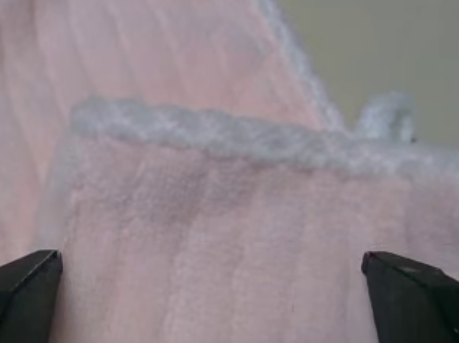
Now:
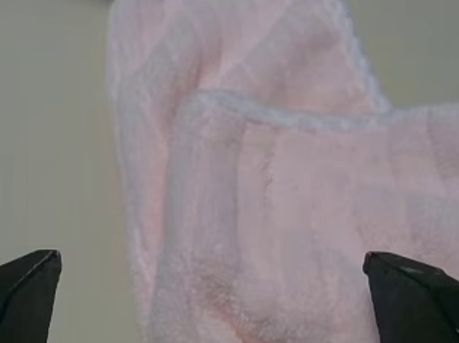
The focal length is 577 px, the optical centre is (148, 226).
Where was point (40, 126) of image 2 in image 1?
out of view
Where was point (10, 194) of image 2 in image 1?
out of view
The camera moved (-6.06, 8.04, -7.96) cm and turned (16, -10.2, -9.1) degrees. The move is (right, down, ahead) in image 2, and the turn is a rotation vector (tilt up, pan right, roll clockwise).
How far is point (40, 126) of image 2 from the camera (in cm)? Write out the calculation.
In image 1: out of view, so can't triangulate
Depth by eye ≈ 23.8 cm
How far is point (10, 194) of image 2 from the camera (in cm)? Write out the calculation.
In image 1: out of view, so can't triangulate
Depth by eye ≈ 21.0 cm
